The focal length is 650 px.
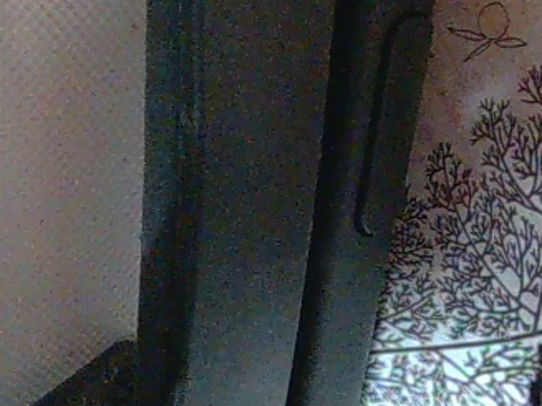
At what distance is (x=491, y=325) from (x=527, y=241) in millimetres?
20

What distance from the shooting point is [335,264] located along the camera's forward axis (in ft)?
0.377

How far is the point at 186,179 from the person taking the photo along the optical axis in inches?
2.62

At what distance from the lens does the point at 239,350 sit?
82 millimetres

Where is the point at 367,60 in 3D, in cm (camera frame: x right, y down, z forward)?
(1.5, -2.2, 9.9)

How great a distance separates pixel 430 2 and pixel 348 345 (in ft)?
0.218

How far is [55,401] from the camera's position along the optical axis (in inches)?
2.99

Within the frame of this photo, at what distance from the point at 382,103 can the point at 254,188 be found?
40 mm

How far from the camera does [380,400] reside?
155mm

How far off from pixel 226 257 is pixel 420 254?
0.239ft

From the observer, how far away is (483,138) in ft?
0.387

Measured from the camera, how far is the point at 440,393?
0.139m

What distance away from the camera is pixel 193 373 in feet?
0.253

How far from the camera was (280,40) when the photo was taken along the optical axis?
0.222ft

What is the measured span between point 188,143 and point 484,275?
7.9 centimetres

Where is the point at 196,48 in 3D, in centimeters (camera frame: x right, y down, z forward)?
(-0.7, -1.5, 6.1)

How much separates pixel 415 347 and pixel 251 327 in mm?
71

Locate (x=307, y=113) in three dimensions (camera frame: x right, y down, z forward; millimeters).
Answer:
(4, -10, 75)
